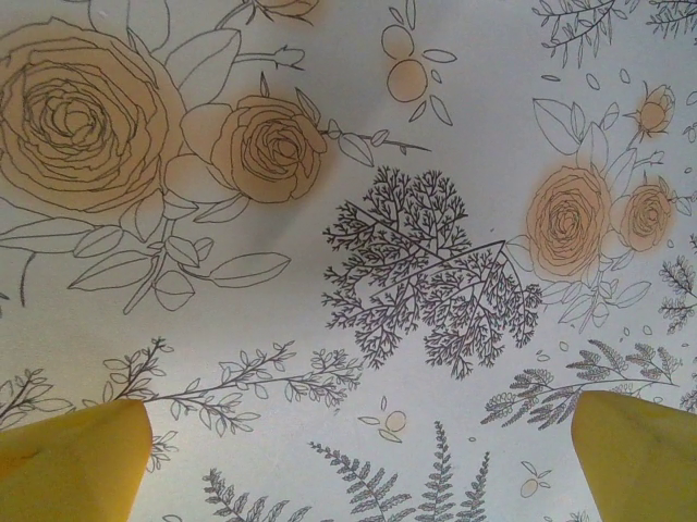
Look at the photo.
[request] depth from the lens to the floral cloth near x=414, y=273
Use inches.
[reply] 5.0 in
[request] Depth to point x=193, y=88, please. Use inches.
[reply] 3.8 in
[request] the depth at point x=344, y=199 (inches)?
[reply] 4.5 in
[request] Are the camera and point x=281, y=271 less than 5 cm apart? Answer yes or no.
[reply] no
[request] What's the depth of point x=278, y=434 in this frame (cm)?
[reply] 12.0 cm
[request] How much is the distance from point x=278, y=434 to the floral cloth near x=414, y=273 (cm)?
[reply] 6.1 cm
